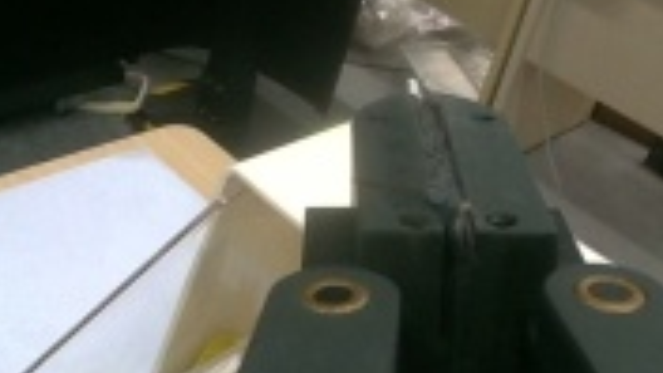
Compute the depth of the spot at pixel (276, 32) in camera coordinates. Its depth is about 1.57 m.
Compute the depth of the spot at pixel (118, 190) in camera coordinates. Its depth is about 0.60 m.
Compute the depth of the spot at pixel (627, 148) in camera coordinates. Its depth is about 2.16 m.
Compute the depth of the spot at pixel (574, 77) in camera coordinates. Its depth is about 1.65 m.
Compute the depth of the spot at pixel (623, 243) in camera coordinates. Its depth is about 1.82 m.
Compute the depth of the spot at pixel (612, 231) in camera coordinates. Its depth is about 1.84 m.
